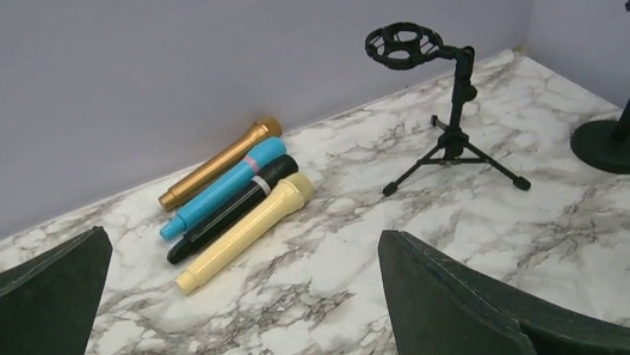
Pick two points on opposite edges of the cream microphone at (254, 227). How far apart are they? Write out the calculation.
True size ~ 22.7 cm
Opposite edges: (185, 292), (307, 179)
Apparent size = sqrt((307 - 185)**2 + (292 - 179)**2) = 166 px
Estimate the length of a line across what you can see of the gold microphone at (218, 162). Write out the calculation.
True size ~ 23.0 cm
Opposite edges: (161, 204), (277, 121)
Apparent size = sqrt((277 - 161)**2 + (204 - 121)**2) = 143 px
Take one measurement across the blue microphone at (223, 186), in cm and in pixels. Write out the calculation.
True size ~ 23.1 cm
Opposite edges: (163, 237), (280, 140)
Apparent size = sqrt((280 - 163)**2 + (237 - 140)**2) = 152 px
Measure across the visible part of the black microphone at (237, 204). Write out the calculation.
True size ~ 23.3 cm
Opposite edges: (171, 262), (292, 158)
Apparent size = sqrt((292 - 171)**2 + (262 - 158)**2) = 160 px
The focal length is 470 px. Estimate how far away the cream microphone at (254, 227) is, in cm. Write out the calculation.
Depth = focal length * true size / apparent size = 470 * 22.7 / 166 = 64.3 cm
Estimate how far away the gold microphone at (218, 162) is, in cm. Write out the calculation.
Depth = focal length * true size / apparent size = 470 * 23.0 / 143 = 75.6 cm
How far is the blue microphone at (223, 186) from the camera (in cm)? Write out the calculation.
Depth = focal length * true size / apparent size = 470 * 23.1 / 152 = 71.4 cm
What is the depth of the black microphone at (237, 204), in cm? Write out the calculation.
Depth = focal length * true size / apparent size = 470 * 23.3 / 160 = 68.4 cm
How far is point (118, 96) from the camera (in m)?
0.661
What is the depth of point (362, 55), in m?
0.785
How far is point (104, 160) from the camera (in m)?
0.713
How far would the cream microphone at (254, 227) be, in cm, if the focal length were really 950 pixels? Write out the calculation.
Depth = focal length * true size / apparent size = 950 * 22.7 / 166 = 129.9 cm
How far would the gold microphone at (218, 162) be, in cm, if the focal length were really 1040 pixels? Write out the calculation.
Depth = focal length * true size / apparent size = 1040 * 23.0 / 143 = 167.3 cm
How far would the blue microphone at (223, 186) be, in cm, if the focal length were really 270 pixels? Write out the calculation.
Depth = focal length * true size / apparent size = 270 * 23.1 / 152 = 41.0 cm
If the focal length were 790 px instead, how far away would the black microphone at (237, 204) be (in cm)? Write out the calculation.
Depth = focal length * true size / apparent size = 790 * 23.3 / 160 = 115.0 cm
